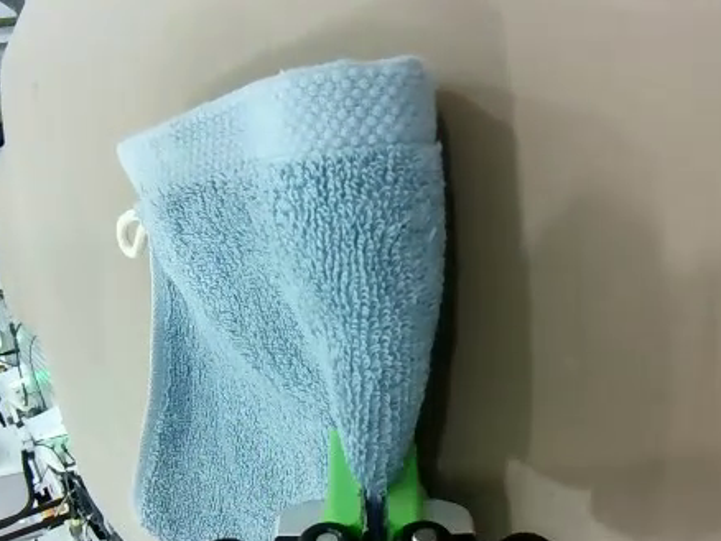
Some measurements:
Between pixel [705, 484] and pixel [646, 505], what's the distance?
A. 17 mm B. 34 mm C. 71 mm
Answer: A
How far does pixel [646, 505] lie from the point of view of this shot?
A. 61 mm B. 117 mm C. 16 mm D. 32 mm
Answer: B
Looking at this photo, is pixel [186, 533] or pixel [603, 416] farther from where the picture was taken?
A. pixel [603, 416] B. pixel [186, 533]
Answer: B
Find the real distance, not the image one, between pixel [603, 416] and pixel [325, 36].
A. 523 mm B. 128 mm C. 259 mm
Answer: B
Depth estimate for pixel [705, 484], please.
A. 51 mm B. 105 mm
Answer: B
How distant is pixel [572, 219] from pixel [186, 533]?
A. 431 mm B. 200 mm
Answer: B
